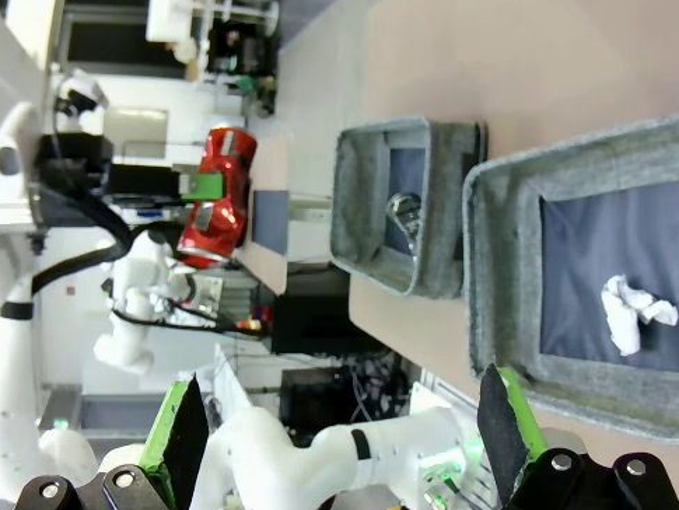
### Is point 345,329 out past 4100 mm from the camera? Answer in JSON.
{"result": false}

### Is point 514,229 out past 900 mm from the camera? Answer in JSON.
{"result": false}

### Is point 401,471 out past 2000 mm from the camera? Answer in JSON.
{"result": false}

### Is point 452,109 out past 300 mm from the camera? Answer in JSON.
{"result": true}

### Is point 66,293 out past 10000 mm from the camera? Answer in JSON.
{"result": false}

